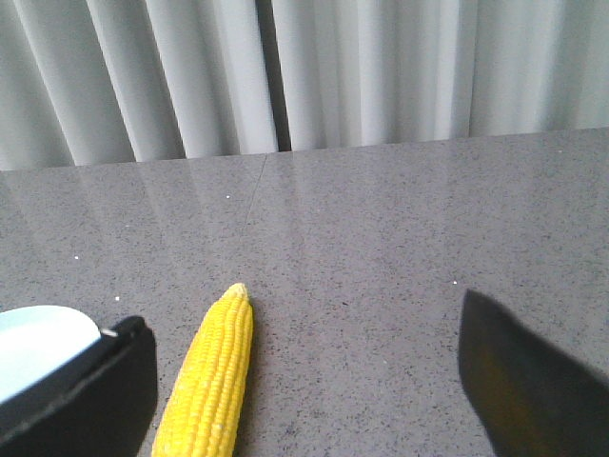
Prompt: Gripper-to-corn at column 200, row 421 alignment offset, please. Reply in plain English.
Response: That's 0.07 meters to the left and 0.15 meters down.

Prompt: Determine if the end effector, advanced 0.28 meters along its pointing direction, would still be short of the corn at column 200, row 421.
Response: No.

